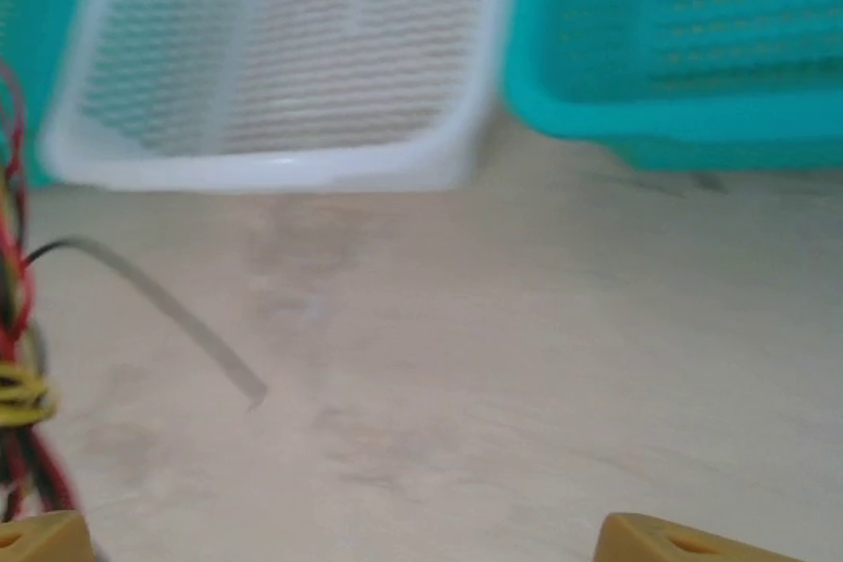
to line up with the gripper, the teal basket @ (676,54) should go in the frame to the left.
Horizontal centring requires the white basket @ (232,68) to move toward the right.
